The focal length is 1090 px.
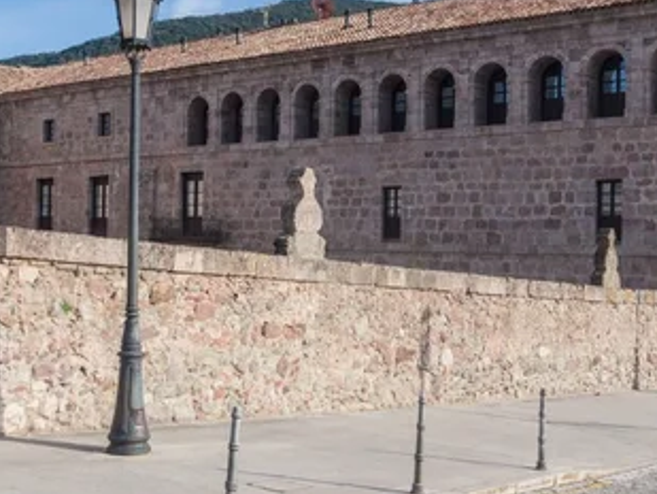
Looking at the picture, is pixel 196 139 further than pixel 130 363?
Yes

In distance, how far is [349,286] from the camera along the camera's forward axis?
1349 centimetres

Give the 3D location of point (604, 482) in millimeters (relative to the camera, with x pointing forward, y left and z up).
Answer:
(9838, -2468, -2094)

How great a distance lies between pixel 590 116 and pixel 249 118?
11.6 m

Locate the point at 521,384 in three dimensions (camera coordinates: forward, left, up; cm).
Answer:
(1672, -295, -209)

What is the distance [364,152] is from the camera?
106 ft

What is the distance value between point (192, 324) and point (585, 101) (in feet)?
62.7

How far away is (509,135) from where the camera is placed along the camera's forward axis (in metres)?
29.6

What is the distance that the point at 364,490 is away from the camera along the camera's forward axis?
8258mm

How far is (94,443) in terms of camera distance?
32.2 ft

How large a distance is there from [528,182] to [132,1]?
69.0 feet

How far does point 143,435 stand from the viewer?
931cm

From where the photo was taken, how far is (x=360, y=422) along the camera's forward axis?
12.4 metres

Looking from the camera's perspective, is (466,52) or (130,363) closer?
(130,363)

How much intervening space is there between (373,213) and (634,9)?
9.54 m

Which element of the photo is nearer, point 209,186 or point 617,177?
point 617,177

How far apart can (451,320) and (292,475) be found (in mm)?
6756

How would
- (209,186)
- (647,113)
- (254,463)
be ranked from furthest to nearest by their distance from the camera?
(209,186) → (647,113) → (254,463)

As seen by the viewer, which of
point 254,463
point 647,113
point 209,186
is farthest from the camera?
point 209,186

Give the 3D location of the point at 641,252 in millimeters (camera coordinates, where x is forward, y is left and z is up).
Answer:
(27365, -7827, -126)

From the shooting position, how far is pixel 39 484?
25.4ft

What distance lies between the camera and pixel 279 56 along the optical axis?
111 ft

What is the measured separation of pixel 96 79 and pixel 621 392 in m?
25.8
